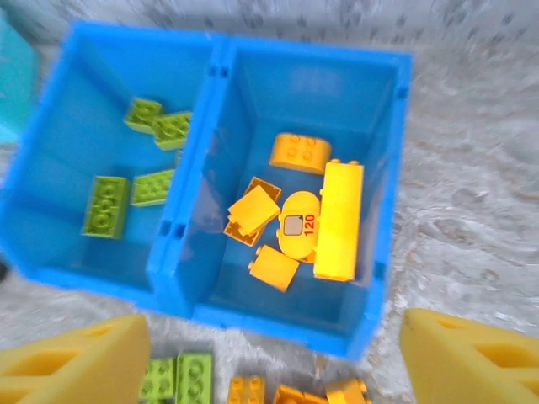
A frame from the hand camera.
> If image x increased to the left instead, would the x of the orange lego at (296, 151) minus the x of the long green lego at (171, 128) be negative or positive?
negative
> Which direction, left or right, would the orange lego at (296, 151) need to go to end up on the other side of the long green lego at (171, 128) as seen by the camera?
left
